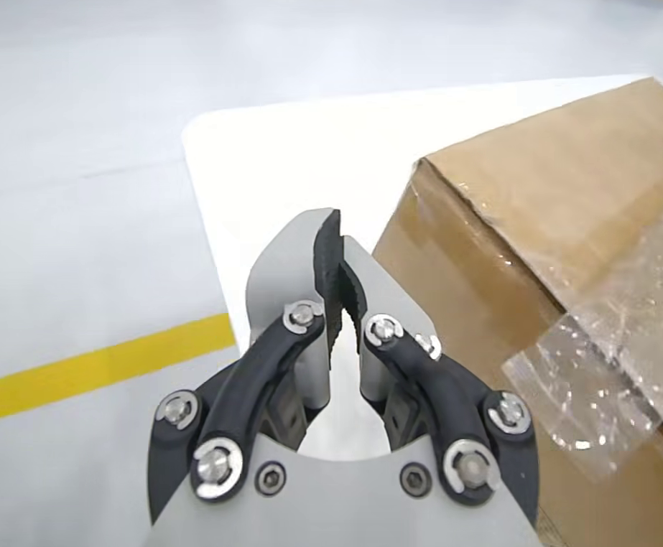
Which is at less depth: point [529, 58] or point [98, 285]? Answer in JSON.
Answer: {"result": "point [98, 285]"}
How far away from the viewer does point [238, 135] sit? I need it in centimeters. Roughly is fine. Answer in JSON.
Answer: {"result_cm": 37}
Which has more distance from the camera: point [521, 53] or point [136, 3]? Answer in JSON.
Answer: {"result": "point [521, 53]"}
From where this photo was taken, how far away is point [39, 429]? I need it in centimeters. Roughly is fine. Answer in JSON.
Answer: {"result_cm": 79}
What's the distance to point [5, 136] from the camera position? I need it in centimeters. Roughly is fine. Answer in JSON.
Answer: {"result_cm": 111}
